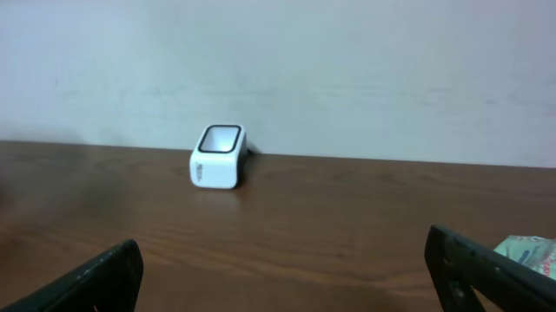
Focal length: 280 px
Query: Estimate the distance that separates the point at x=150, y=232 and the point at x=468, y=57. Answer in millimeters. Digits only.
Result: 603
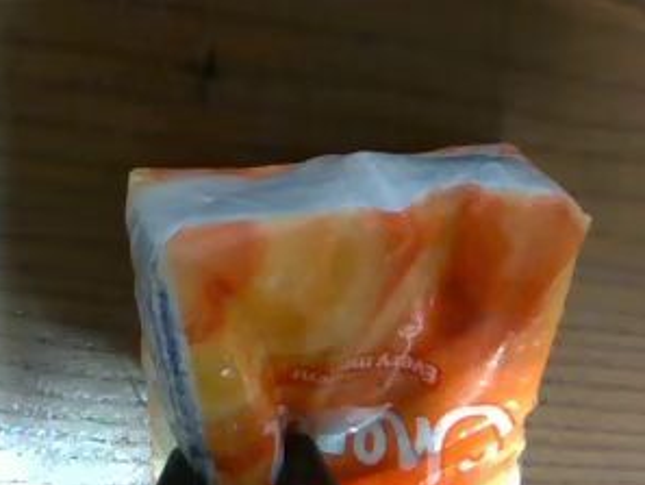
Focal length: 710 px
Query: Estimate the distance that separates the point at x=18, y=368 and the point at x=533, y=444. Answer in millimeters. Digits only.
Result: 87
